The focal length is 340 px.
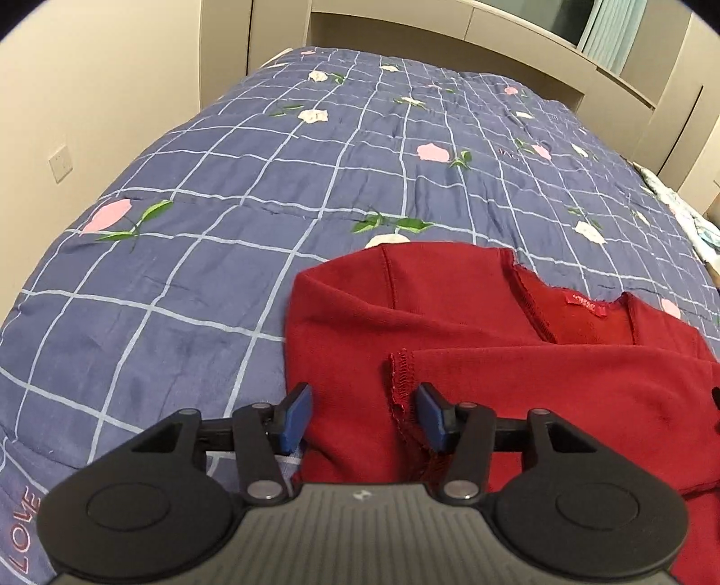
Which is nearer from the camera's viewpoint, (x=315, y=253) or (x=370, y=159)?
(x=315, y=253)

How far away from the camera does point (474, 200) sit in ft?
1.037

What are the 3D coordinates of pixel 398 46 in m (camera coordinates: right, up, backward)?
(0.170, 1.280, -1.225)

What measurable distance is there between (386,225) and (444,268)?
7.1 centimetres

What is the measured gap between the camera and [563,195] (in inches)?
15.83

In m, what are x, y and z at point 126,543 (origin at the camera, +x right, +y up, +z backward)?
(-0.040, -0.039, -0.036)

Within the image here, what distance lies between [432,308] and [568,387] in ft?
0.326

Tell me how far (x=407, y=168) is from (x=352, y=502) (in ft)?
1.100

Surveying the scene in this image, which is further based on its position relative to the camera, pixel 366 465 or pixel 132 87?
pixel 132 87

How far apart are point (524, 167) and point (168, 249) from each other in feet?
1.552

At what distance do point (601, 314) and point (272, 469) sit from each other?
11.63 inches

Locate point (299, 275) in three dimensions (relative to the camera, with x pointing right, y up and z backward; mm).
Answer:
(-35, 21, -183)

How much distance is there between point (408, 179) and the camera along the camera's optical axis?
1.030 feet

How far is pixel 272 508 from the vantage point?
0.054m

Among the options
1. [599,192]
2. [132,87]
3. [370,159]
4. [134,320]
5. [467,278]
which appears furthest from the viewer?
[132,87]

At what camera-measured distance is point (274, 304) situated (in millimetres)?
195

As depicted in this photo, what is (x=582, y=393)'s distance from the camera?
0.172 meters

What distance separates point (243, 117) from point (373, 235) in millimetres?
276

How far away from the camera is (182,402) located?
14.8 centimetres

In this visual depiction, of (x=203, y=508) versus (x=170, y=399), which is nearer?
(x=203, y=508)

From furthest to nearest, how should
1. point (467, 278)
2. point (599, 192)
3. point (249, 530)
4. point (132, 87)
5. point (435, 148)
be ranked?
1. point (132, 87)
2. point (599, 192)
3. point (435, 148)
4. point (467, 278)
5. point (249, 530)

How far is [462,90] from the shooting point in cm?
68.1

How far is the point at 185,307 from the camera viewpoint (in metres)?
0.179
